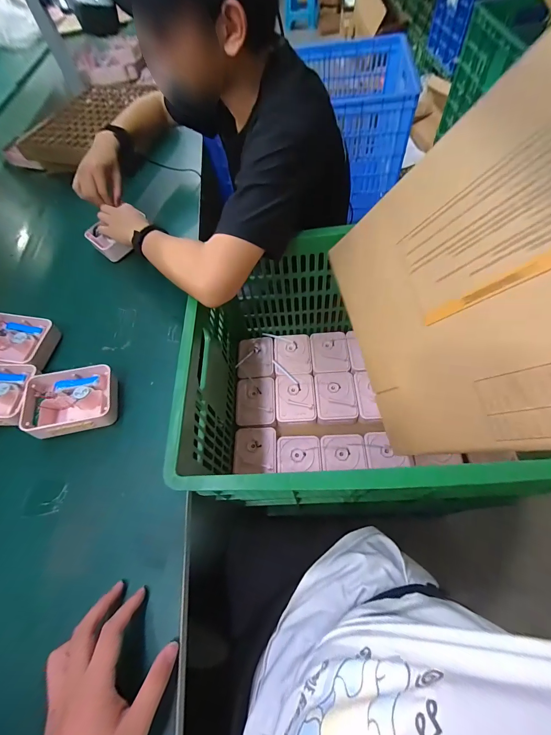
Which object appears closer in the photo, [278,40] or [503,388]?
[503,388]

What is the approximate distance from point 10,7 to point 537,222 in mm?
2497

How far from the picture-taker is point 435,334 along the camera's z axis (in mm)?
474

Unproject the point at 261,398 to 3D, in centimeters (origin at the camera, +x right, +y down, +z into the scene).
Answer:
(-3.6, 7.8, 76.4)

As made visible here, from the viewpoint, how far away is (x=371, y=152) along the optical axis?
96.4 cm

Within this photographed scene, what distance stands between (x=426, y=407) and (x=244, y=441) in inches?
15.78

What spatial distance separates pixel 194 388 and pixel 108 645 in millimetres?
310

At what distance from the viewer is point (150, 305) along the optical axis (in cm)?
63.1

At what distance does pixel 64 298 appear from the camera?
2.235ft

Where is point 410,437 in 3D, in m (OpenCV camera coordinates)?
(0.221, 0.115, 0.504)

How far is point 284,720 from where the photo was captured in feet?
1.091

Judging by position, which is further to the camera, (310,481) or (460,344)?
(460,344)

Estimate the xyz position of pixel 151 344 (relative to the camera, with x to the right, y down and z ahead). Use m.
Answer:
(-0.239, -0.043, 0.590)

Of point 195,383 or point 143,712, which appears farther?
point 195,383

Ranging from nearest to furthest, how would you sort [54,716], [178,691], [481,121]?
[54,716], [178,691], [481,121]

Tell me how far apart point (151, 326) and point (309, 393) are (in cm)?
39.1

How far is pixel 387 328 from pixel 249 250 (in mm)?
270

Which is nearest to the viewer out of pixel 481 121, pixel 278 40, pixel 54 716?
pixel 54 716

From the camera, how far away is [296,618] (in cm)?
41.9

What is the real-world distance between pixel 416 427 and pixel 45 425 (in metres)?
0.574

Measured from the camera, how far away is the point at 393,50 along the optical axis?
3.485 ft

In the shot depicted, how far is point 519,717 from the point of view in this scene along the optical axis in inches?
7.38

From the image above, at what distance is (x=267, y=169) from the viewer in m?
0.519
